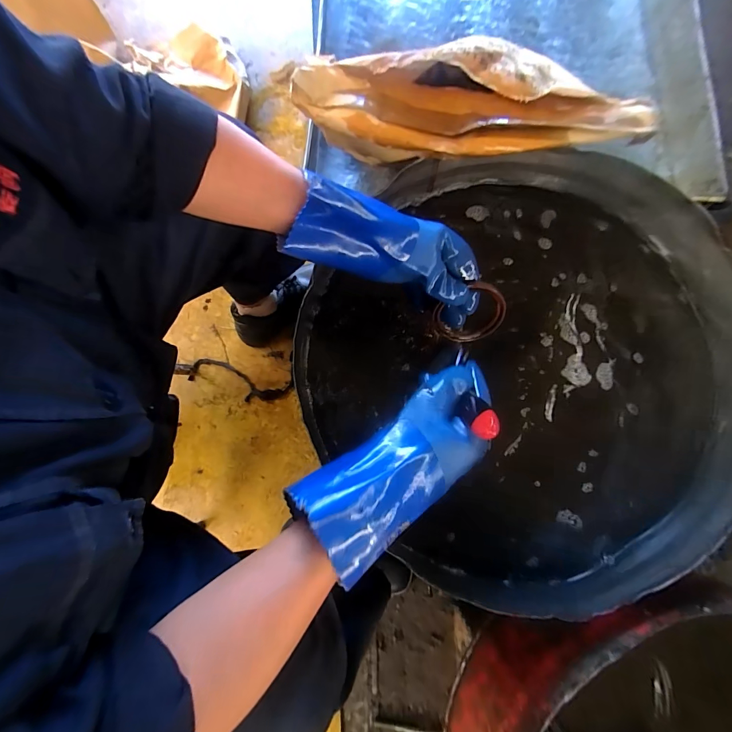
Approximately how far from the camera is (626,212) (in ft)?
1.712

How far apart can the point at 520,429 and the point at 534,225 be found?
30.1cm

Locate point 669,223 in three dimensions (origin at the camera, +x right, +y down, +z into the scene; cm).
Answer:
(41.1, -19.3, 49.8)

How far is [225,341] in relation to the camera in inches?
32.35

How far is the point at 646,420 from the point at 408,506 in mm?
405

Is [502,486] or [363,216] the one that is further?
[502,486]

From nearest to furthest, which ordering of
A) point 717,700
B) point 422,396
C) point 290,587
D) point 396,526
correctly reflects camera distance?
1. point 290,587
2. point 396,526
3. point 422,396
4. point 717,700

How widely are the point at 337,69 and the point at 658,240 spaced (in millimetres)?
478

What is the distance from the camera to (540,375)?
506 mm

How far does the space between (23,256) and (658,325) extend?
69.4 centimetres

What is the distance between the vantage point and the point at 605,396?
1.654 ft

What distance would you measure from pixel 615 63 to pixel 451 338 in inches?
31.33

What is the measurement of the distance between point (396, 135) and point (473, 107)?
0.091m

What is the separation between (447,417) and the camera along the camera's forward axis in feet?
1.060

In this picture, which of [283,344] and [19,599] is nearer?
[19,599]

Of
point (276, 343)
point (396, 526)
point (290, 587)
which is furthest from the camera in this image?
point (276, 343)

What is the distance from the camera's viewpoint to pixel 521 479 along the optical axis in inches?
19.07

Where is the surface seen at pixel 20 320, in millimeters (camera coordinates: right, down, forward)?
(-198, -26, 211)

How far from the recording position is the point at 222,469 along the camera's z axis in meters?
0.766

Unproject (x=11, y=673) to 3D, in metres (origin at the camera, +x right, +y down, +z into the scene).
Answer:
(-0.159, 0.138, 0.165)

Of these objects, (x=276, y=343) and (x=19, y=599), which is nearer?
(x=19, y=599)

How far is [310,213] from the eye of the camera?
33.5cm

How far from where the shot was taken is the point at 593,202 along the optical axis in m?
0.534
